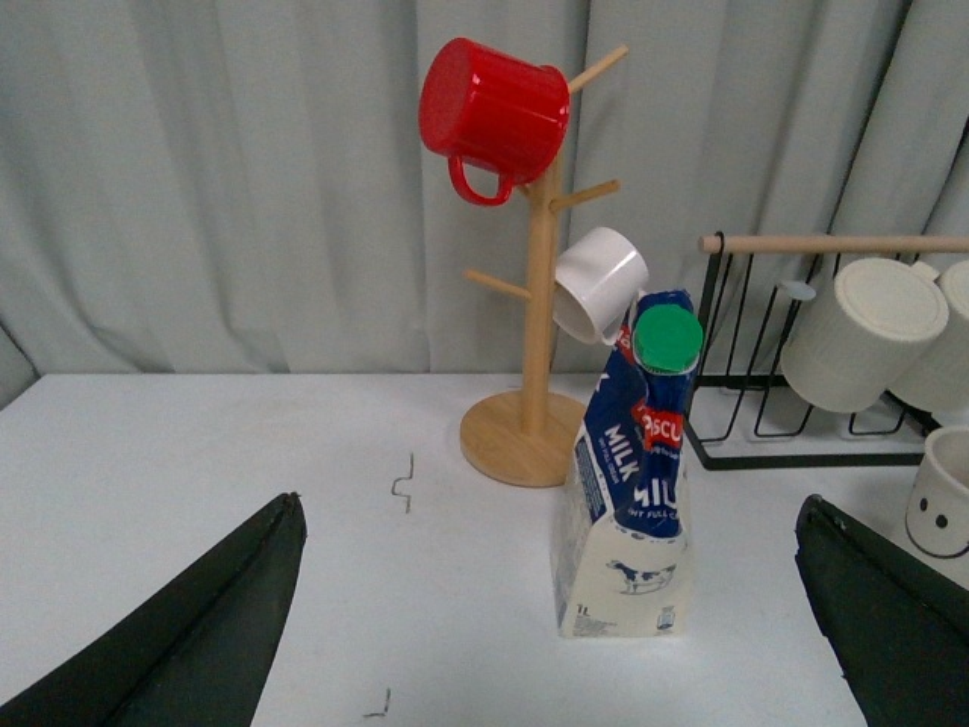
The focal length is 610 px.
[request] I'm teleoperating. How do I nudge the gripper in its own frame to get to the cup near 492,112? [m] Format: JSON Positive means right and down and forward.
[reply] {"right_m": -0.004, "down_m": -0.026, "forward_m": 0.291}
